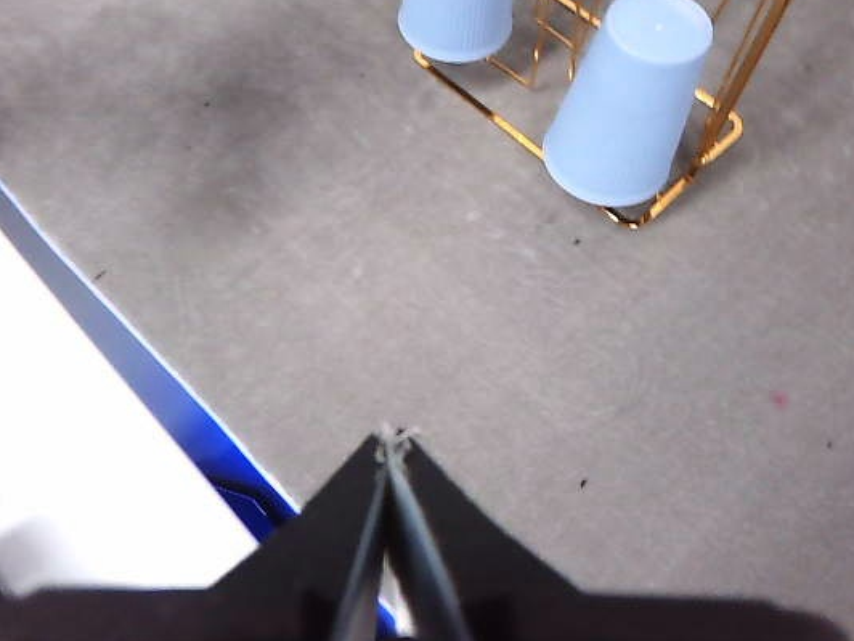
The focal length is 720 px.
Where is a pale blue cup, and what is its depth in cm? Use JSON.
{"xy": [614, 135], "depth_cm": 41.6}
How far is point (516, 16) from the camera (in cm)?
58.3
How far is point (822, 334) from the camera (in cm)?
46.3
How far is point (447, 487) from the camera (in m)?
0.107
